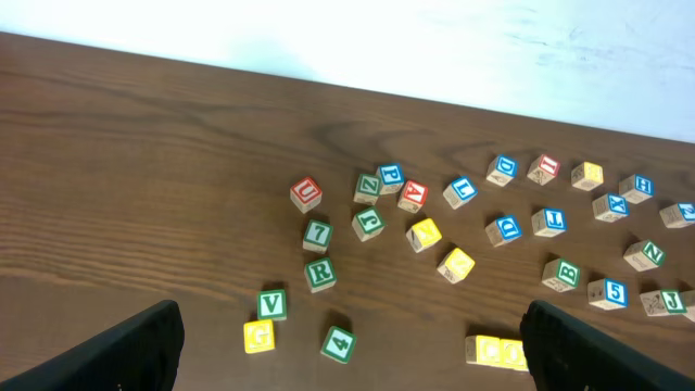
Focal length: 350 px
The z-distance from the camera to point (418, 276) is 46.0 cm.
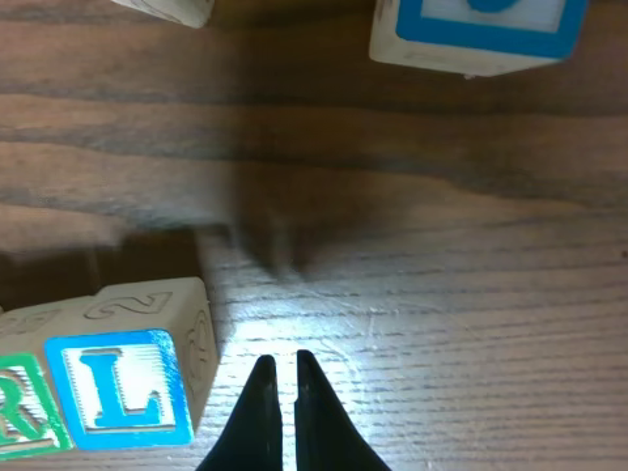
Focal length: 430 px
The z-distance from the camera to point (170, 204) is 11.1 cm.
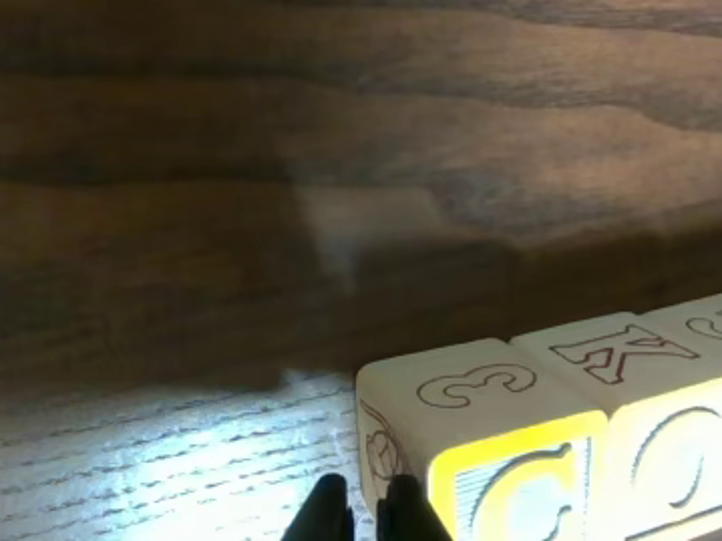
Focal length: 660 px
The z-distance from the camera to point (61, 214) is 9.2 cm.
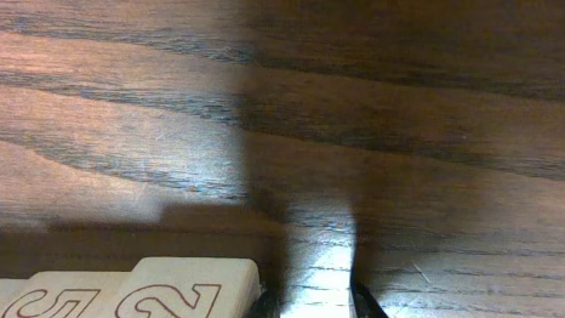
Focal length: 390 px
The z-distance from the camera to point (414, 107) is 7.6 cm.
